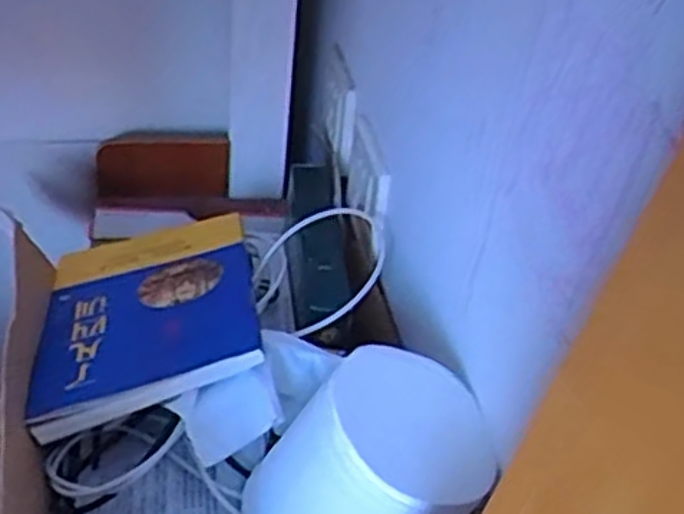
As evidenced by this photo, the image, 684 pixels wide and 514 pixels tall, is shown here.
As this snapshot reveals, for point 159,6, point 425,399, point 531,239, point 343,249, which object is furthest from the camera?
point 159,6

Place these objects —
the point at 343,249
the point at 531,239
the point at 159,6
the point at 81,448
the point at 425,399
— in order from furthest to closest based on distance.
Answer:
the point at 159,6, the point at 343,249, the point at 81,448, the point at 425,399, the point at 531,239

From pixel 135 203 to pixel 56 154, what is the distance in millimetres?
82

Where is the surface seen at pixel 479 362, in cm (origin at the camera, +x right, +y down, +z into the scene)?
(7.4, 5.7, 47.4)

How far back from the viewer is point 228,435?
51.3 centimetres

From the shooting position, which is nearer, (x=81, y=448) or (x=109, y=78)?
(x=81, y=448)

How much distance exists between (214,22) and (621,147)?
0.49 meters

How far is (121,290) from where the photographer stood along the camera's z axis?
61.8 centimetres

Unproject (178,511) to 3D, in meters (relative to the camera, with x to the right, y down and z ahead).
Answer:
(-0.092, 0.144, 0.497)

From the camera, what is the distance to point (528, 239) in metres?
0.41

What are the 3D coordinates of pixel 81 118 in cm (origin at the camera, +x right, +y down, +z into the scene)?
(-23.0, -12.2, 77.6)

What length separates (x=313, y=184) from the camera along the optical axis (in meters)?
0.71

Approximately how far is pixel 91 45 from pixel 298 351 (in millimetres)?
356

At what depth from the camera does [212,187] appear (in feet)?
2.67

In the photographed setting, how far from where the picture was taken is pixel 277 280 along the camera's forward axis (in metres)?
0.65

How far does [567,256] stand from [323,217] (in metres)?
0.31

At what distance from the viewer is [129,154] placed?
79.2 centimetres

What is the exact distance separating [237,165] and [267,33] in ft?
0.42

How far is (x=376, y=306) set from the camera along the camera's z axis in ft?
2.10

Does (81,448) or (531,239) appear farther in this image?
(81,448)

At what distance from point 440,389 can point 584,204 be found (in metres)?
0.15

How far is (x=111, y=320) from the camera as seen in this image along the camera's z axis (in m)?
0.59

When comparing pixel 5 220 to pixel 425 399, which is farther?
pixel 5 220
